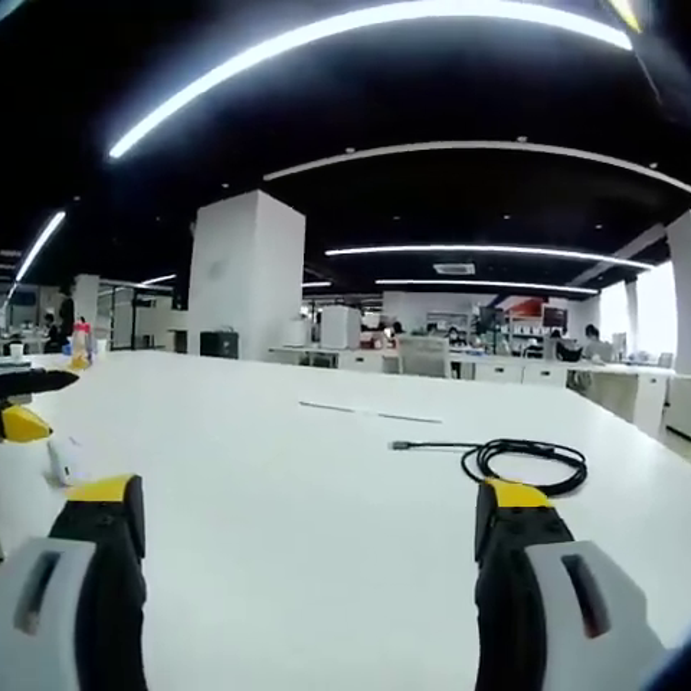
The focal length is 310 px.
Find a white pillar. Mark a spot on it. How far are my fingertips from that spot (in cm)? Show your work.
Where the fingertips would meet: at (333, 475), depth ~ 12.8 cm
White pillar: at (249, 238), depth ~ 331.9 cm
Forward = object depth - fingertip depth = 331.9 - 12.8 = 319.1 cm
Right of the fingertips ~ -69.3 cm
Down from the fingertips ~ -137.5 cm
Total distance = sqrt(forward**2 + right**2 + down**2) = sqrt(319.1**2 + (-69.3)**2 + (-137.5)**2) = 354.3 cm
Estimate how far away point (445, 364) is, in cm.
198.7
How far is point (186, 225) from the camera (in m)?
4.282
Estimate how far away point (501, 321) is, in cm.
507.2
